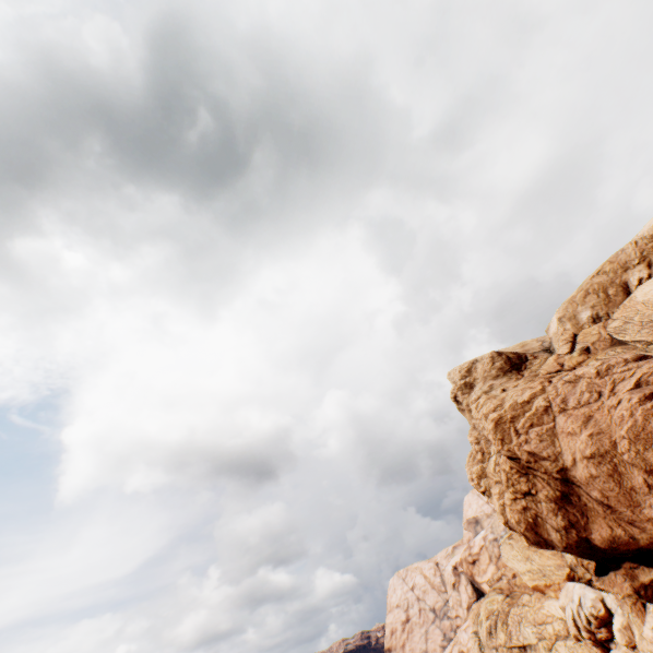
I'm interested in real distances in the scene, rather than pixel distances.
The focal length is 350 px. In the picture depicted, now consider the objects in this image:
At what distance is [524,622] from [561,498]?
212 feet

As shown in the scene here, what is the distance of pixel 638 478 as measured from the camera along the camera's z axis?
20.9m

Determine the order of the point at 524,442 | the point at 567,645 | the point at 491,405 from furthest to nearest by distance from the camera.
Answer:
the point at 567,645
the point at 491,405
the point at 524,442

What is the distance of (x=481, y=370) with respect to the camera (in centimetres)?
4155

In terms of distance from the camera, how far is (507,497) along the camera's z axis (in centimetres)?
2861

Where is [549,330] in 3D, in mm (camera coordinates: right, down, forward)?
(24702, 527, 37619)

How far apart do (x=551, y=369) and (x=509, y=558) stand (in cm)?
6649

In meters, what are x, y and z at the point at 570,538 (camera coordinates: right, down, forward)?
(18.10, 15.59, 24.90)

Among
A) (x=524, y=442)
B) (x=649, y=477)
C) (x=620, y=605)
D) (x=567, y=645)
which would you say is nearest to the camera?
(x=649, y=477)

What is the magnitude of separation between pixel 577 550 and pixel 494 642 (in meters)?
65.2

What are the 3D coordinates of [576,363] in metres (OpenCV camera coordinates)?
(22.67, 3.37, 30.85)

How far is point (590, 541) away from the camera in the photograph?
955 inches

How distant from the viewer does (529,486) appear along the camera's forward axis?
26947mm

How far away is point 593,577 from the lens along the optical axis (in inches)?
1036

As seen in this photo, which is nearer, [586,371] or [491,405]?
[586,371]

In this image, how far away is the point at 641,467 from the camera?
2070 centimetres

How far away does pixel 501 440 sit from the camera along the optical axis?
1111 inches

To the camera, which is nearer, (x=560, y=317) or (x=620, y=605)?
(x=560, y=317)

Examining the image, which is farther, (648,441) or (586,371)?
(586,371)

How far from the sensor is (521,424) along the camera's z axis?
2748 centimetres

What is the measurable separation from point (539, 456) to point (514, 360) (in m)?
15.9

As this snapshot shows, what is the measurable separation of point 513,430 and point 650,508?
880 cm

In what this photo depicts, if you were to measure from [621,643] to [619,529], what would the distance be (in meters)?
44.1
